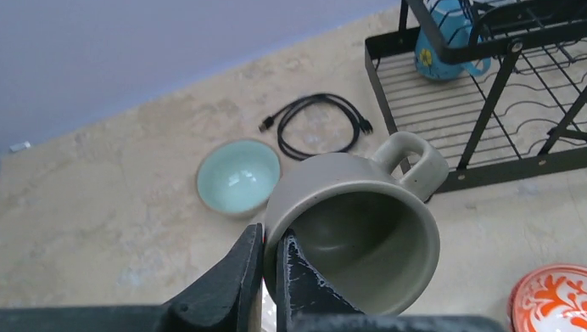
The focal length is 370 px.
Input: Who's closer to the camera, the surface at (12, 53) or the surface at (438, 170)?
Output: The surface at (438, 170)
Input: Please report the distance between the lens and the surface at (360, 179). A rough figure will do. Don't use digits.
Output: One hundred twenty-five millimetres
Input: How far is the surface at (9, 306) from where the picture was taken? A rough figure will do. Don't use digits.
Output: Five hundred millimetres
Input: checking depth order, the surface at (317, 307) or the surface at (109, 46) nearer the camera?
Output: The surface at (317, 307)
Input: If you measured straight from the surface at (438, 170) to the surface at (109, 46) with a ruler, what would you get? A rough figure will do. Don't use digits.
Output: Six hundred forty-seven millimetres
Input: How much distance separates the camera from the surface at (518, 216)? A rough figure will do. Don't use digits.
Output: Four hundred fifty-nine millimetres
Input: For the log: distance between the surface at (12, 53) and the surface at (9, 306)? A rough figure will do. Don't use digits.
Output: Three hundred eighty-six millimetres
